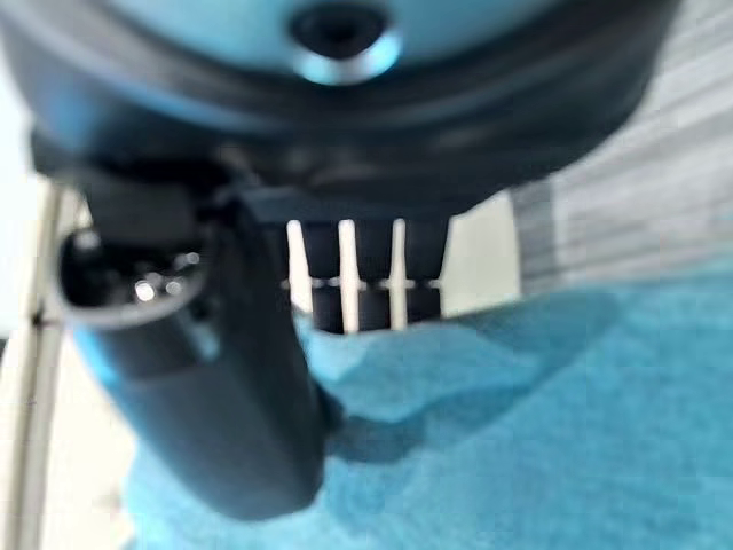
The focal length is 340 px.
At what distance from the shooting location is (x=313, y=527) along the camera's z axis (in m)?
0.09

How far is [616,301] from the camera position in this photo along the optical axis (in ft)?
0.30

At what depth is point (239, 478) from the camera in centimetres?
7.7

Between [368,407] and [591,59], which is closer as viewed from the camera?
[591,59]

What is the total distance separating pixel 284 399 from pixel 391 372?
0.04 meters

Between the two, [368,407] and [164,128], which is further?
[368,407]

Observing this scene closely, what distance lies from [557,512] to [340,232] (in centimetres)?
10.9

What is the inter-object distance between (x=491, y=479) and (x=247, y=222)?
82mm

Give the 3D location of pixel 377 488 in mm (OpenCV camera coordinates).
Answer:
(3, 54, 92)

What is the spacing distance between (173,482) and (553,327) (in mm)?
136

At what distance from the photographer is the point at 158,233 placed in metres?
0.06

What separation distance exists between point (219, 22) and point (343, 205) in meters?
0.04

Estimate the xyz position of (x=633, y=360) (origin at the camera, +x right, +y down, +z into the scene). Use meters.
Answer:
(0.064, 0.018, 0.083)

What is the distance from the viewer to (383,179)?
0.06 m

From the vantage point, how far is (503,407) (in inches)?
3.54

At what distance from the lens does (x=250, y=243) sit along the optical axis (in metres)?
0.07

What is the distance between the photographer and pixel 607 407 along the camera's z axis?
0.08 m

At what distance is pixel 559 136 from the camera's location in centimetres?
5.4

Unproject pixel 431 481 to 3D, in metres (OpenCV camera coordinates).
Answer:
(0.017, 0.050, 0.088)

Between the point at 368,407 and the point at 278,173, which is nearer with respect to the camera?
the point at 278,173
